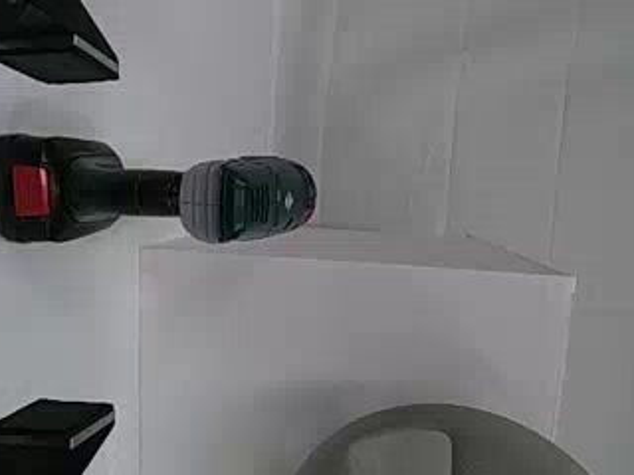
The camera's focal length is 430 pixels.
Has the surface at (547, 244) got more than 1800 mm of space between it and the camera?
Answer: No
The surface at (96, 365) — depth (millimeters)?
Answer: Its depth is about 357 mm.
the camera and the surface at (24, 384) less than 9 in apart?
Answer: No
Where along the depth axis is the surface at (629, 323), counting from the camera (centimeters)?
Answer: Approximately 93.4 cm.
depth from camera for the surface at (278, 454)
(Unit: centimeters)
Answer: Roughly 41.8 cm from the viewpoint.
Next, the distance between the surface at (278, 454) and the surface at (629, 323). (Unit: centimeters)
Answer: 89.8 cm
